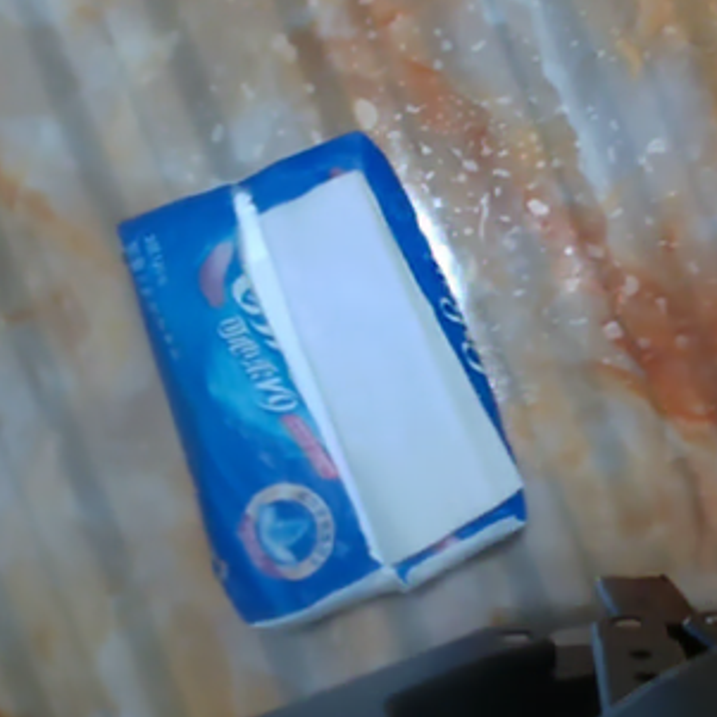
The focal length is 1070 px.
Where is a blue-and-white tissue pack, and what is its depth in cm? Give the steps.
Location: (315, 358)
Opposite edges: (250, 178), (391, 590)
Size in pixels = sqrt((391 - 250)**2 + (590 - 178)**2) = 435 px
Physical size ~ 13.9 cm
Depth = focal length * physical size / size in pixels = 1070 * 13.9 / 435 = 34.2 cm
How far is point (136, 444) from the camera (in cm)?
39.4
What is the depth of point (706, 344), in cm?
39.4
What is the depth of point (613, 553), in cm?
39.1
